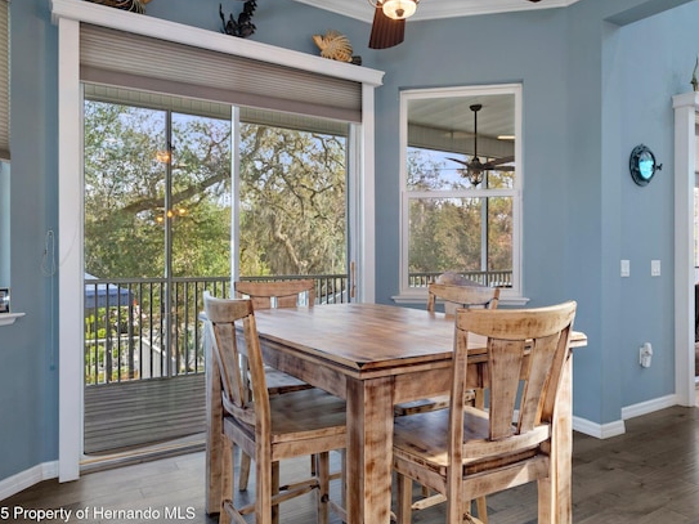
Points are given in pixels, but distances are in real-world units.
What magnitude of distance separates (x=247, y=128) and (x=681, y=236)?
3534 mm

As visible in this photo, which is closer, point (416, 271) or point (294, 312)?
point (294, 312)

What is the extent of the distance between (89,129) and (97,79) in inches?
57.5

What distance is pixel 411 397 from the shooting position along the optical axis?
150 cm

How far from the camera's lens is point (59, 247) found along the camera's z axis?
110 inches

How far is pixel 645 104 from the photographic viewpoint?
3.74 meters

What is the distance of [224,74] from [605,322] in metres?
3.04

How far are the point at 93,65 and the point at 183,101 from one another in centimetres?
171

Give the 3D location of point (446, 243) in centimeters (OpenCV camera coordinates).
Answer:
(78, -15, 401)

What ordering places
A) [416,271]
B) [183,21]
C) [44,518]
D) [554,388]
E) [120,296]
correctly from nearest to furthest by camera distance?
1. [554,388]
2. [44,518]
3. [183,21]
4. [416,271]
5. [120,296]

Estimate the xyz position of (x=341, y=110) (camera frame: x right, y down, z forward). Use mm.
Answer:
(-54, -1127, 3729)

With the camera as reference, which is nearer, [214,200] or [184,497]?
[184,497]

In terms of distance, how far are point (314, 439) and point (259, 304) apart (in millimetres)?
1318

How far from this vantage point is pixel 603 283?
3.35 m

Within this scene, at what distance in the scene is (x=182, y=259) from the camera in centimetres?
496

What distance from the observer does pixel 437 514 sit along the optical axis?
7.53 feet

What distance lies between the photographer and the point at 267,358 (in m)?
2.00

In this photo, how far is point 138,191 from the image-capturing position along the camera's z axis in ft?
15.5

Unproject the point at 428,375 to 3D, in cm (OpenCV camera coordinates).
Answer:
(24, 34, 151)

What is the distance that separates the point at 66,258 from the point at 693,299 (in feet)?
14.8

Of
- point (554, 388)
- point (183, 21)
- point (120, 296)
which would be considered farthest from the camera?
point (120, 296)

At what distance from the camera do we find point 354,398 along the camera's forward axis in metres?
1.48

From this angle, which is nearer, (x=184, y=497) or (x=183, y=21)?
(x=184, y=497)
